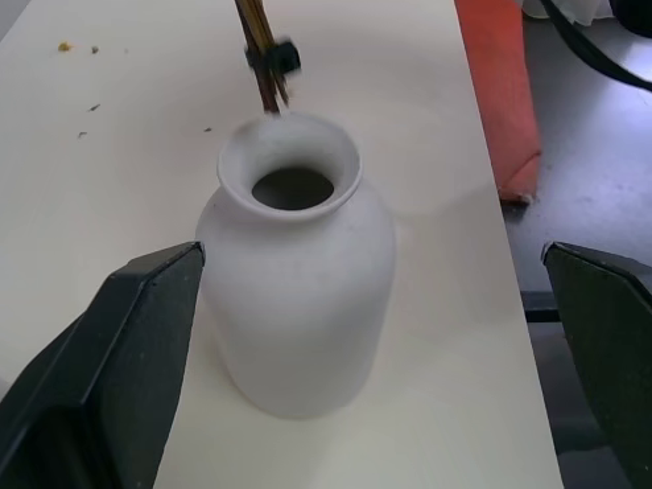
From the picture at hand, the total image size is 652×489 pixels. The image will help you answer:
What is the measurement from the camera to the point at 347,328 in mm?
186

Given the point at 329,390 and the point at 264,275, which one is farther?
the point at 329,390

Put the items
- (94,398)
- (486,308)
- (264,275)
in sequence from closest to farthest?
(94,398) → (264,275) → (486,308)

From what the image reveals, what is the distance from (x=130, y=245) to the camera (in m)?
0.309

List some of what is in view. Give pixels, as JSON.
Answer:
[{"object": "grey floor", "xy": [640, 139]}]

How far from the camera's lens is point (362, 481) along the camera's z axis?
237 millimetres

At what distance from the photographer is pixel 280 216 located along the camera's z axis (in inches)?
6.02

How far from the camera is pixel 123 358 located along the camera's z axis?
66mm

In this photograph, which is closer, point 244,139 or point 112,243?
point 244,139

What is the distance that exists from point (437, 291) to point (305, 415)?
101 millimetres

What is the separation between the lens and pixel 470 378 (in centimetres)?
26.2

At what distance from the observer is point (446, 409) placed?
25.4cm

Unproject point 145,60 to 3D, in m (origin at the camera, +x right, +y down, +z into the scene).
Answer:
(-0.145, -0.149, 0.409)

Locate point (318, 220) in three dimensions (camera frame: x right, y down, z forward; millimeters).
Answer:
(-2, -8, 160)

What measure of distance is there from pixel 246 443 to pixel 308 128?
15.3 cm

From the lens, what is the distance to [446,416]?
0.252 metres

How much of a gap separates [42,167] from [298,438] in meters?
0.248
